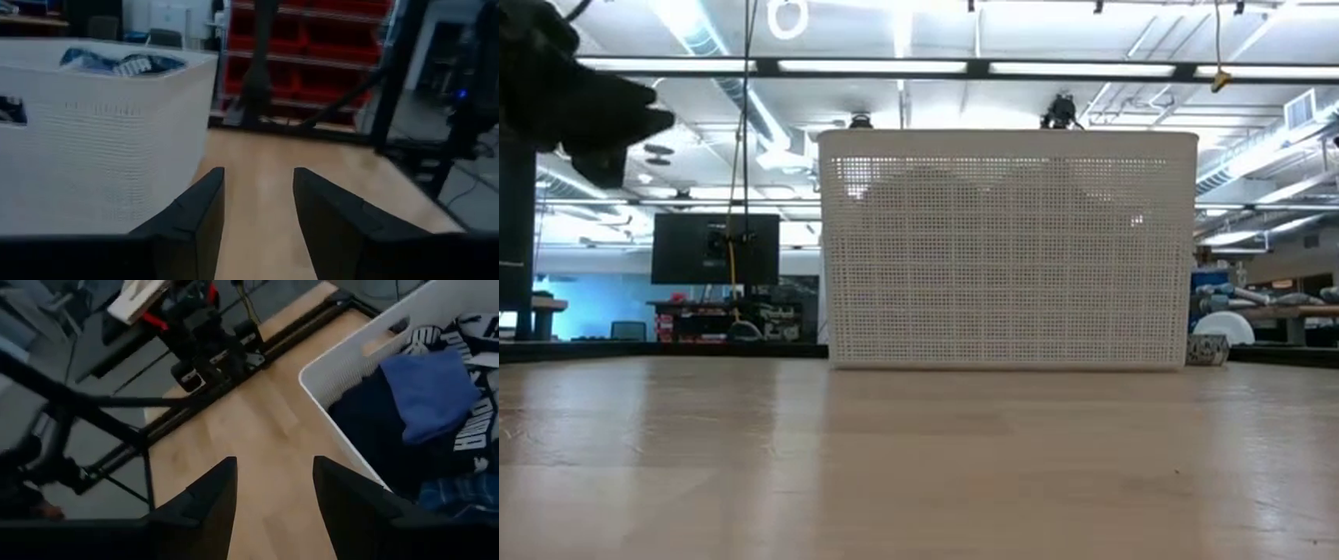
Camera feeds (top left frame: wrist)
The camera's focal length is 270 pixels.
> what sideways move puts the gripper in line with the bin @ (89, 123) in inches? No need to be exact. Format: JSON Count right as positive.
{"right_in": -5}
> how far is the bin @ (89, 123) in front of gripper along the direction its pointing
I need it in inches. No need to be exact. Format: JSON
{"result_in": 4}
